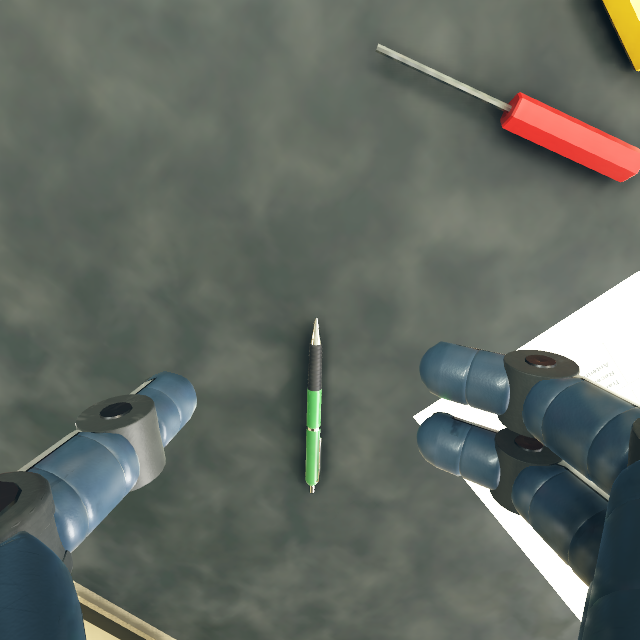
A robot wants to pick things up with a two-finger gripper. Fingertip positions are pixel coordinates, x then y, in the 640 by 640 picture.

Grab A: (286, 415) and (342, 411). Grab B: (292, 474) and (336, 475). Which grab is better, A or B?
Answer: A

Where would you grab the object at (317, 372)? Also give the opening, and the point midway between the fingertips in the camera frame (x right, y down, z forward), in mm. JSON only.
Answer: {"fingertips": [[292, 409], [336, 411]], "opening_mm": 32, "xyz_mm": [-4, 66, 288]}

